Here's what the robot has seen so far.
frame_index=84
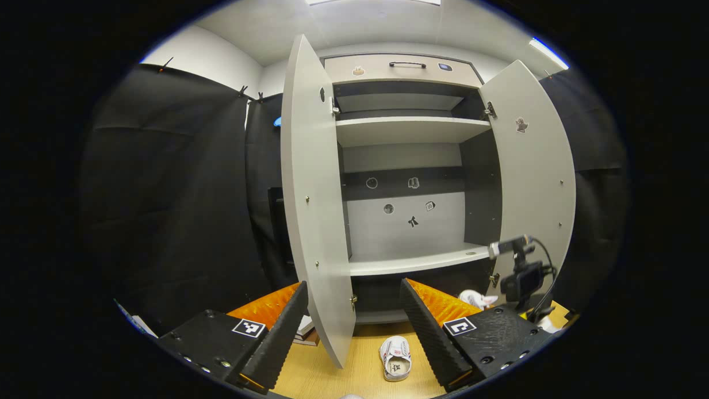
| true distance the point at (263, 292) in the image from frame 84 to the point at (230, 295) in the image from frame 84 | 225 millimetres |
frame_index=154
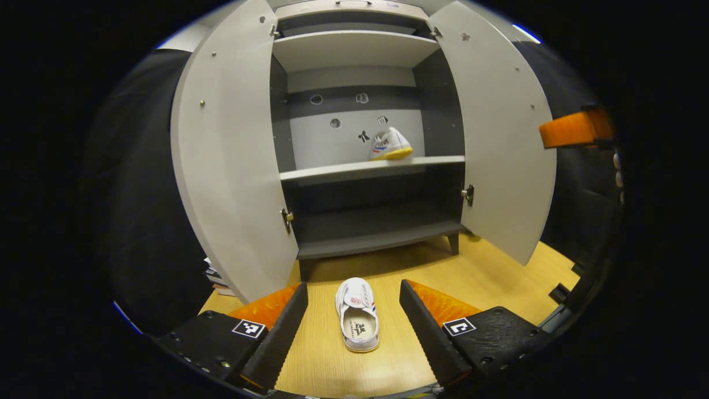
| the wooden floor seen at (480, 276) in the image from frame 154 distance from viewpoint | 378 millimetres |
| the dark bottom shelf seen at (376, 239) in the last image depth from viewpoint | 450 millimetres |
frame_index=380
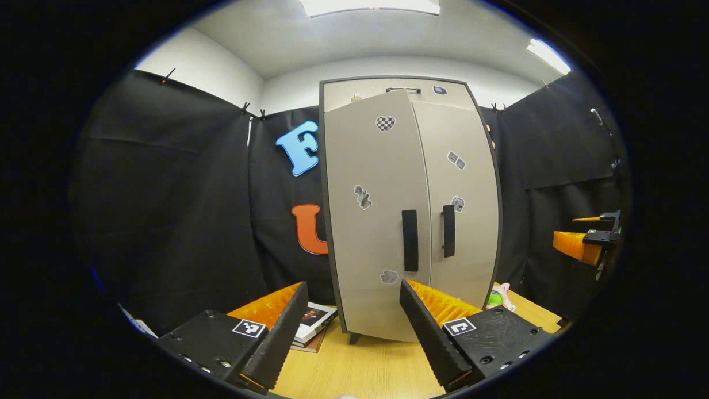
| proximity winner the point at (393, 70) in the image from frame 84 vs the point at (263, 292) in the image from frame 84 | the point at (393, 70) in the image from frame 84 |
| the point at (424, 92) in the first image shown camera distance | 477 millimetres |
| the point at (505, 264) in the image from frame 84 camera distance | 356 millimetres |
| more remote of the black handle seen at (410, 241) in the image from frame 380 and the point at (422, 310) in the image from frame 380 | the black handle seen at (410, 241) in the image from frame 380 |
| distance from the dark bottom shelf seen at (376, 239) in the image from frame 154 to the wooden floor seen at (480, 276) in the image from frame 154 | 326 millimetres |
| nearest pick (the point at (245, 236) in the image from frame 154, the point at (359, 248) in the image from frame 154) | the point at (245, 236) in the image from frame 154 |
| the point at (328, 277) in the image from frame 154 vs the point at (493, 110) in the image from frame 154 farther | the point at (328, 277) in the image from frame 154 |
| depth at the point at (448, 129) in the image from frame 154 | 452 millimetres |
